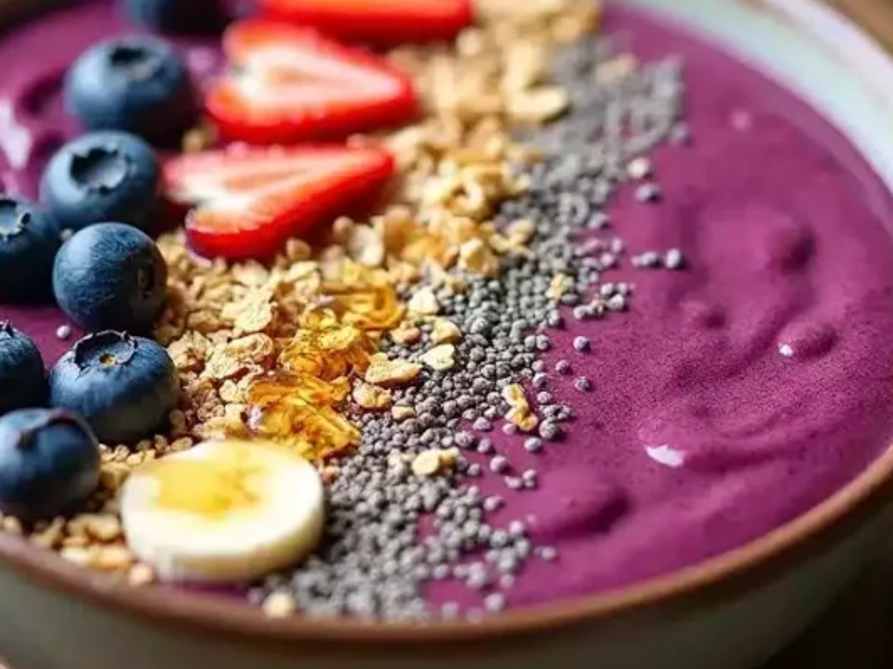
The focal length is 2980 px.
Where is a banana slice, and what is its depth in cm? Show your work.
Pixel: (224, 511)
Edge pixels: (121, 521), (322, 501)
Size in pixels = √((322 - 121)² + (521 - 501)²) = 202 px
Actual size ≈ 2.3 cm
Depth = focal length × actual size / size in pixels = 2980 × 2.3 / 202 = 33.9 cm
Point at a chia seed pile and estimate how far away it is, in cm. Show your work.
Pixel: (495, 357)
Edge pixels: (365, 616), (660, 63)
Size in pixels = √((660 - 365)² + (616 - 63)²) = 627 px
Actual size ≈ 7.7 cm
Depth = focal length × actual size / size in pixels = 2980 × 7.7 / 627 = 36.6 cm
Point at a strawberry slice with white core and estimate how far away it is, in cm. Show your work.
Pixel: (268, 194)
Edge pixels: (170, 200), (394, 170)
Size in pixels = √((394 - 170)² + (200 - 170)²) = 226 px
Actual size ≈ 3.0 cm
Depth = focal length × actual size / size in pixels = 2980 × 3.0 / 226 = 39.6 cm
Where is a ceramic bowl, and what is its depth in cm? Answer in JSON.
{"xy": [380, 668], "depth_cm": 32.6}
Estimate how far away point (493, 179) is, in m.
0.400
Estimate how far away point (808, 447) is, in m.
0.358
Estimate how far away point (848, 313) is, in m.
0.380
